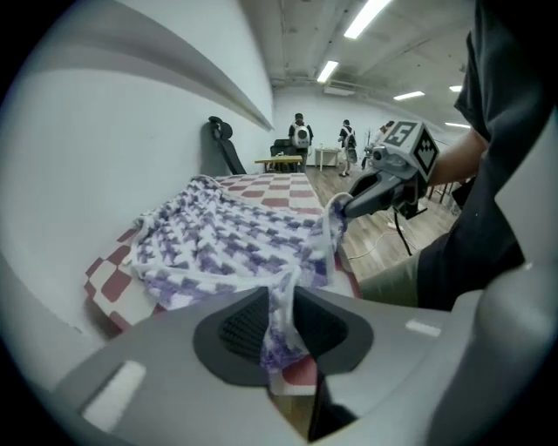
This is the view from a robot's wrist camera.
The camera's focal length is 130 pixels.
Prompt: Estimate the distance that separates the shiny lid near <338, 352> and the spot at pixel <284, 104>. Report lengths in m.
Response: Shiny lid not visible.

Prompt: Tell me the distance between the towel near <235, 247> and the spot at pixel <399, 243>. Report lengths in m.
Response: 1.74

